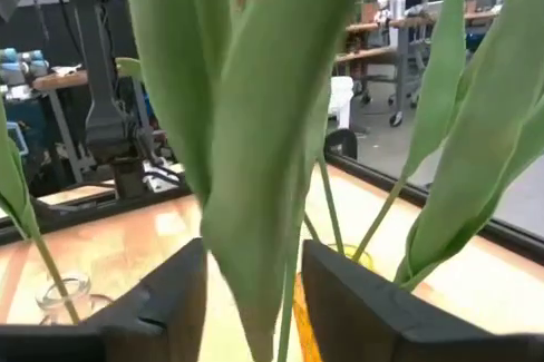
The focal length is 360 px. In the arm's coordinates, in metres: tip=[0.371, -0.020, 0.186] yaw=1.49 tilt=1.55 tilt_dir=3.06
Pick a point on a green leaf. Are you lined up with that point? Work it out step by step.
Green leaf: at (253, 209)
Spot straight below the gripper: below the picture
Error right in the picture ≈ 0.001 m
Error up in the picture ≈ -0.010 m, ignoring height (the point only appears above the landing spot because of the viewpoint)
Picture right, in the arm's axes = (cos(yaw), sin(yaw)) = (cos(1.49), sin(1.49)) = (0.081, 0.997)
Picture up, in the arm's axes = (-sin(yaw), cos(yaw)) = (-0.997, 0.081)
Move = error right · picture right + error up · picture up = 0.001 · (0.081, 0.997) + (-0.010) · (-0.997, 0.081) = (0.010, 0.000) m
Target = tip + move = (0.371, -0.020) + (0.010, 0.000) = (0.381, -0.020) m
Distance to move = √(0.010² + 0.000²) = 0.010 m
Lined up (within 0.02 m)? 0.010 < 0.02, so yes
